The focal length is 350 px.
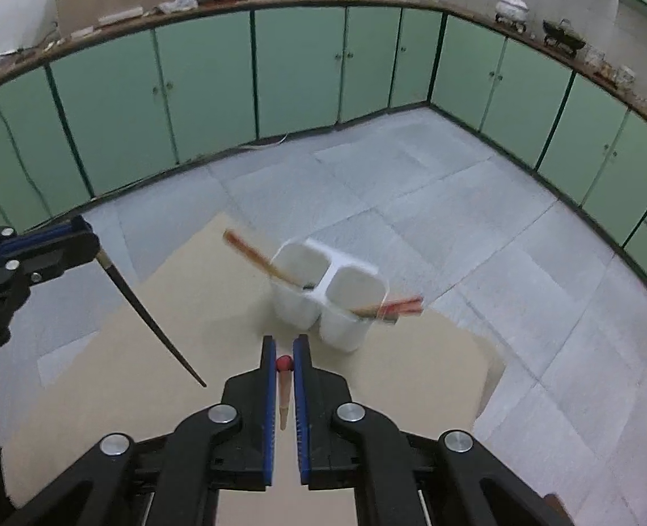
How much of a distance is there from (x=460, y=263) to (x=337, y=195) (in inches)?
24.03

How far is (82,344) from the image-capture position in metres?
0.947

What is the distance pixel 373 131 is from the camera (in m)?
1.965

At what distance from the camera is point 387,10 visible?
152.8 cm

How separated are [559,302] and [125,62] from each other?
204.0 cm

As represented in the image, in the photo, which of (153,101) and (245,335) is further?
(153,101)

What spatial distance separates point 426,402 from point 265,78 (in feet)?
4.958

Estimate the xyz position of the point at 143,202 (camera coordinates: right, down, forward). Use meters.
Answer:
(-0.813, -0.276, 1.413)

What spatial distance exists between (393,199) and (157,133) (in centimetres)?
110.7

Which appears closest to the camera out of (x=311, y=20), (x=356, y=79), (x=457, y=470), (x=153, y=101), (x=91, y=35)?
(x=457, y=470)

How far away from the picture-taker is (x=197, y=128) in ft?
4.743

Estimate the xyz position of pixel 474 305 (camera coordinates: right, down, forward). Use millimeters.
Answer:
(572, 159, 1217)

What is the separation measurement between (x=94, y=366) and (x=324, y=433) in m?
0.513

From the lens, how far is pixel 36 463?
31.3 centimetres

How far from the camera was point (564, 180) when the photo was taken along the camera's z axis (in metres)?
1.674

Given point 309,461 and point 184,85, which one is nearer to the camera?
point 309,461

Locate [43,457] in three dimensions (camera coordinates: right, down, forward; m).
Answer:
(-0.396, 0.292, 0.323)

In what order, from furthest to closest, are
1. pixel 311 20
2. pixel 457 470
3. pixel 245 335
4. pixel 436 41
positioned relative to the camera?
pixel 436 41
pixel 311 20
pixel 245 335
pixel 457 470

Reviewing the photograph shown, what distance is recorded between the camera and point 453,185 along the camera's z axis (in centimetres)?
168.8

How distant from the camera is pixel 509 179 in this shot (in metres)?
1.811

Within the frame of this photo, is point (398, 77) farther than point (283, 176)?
Yes

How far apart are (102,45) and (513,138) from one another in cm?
223.2

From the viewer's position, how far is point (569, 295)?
50.47 inches
